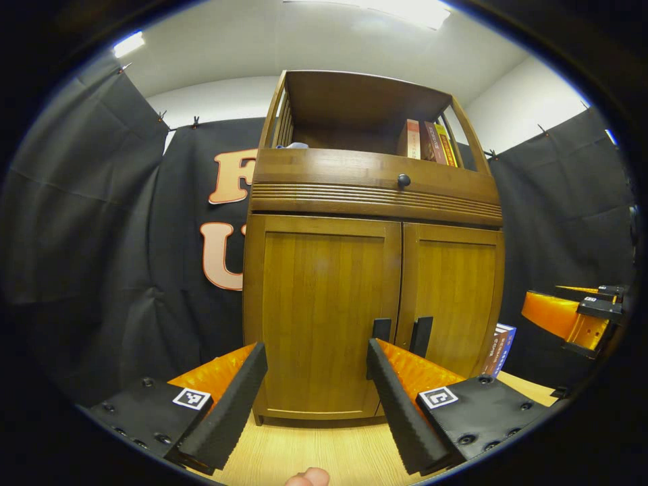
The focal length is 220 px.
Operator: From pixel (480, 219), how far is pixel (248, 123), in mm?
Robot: Approx. 1166 millimetres.
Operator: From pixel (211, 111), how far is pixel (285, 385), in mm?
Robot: Approx. 1541 millimetres.
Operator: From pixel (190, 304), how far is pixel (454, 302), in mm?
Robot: Approx. 1033 millimetres.
